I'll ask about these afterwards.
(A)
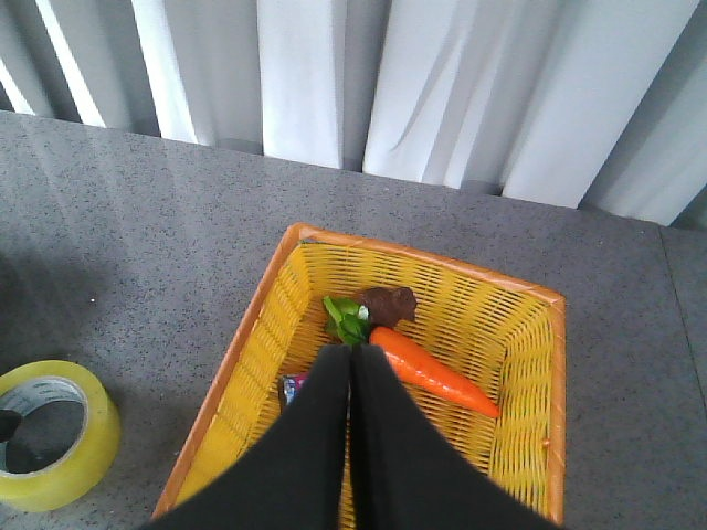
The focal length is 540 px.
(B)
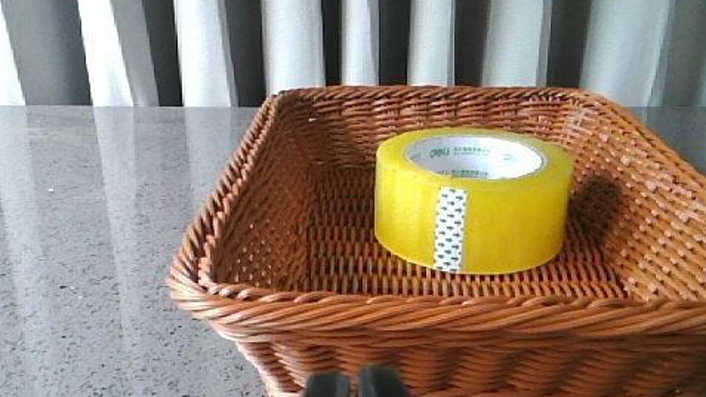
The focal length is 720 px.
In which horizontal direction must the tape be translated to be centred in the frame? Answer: left
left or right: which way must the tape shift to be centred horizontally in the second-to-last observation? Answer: right
